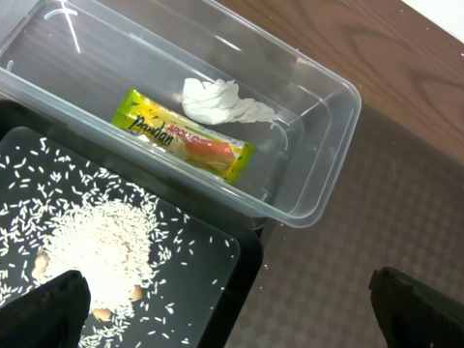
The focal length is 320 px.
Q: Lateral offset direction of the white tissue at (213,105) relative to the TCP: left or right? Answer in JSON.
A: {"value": "left"}
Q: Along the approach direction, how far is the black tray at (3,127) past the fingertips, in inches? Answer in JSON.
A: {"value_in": 7.8}
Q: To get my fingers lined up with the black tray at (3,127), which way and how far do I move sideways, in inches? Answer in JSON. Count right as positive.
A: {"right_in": -8.0}
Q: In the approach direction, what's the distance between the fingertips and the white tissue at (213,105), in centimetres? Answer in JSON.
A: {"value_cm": 23.1}
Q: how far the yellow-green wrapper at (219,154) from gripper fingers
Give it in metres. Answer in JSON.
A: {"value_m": 0.221}
